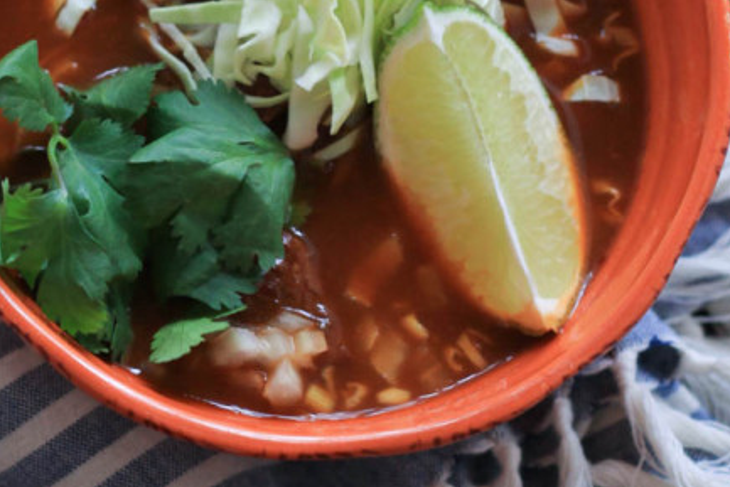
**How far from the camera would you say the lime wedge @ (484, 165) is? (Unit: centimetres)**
38.8 cm

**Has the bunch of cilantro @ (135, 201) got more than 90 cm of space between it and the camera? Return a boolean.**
false

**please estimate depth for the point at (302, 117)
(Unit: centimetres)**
40.0 cm

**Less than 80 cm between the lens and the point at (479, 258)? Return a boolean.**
true

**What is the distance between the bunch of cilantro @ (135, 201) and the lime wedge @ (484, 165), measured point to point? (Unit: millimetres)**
63 mm

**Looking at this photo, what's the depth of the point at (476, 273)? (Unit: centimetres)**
39.5 cm

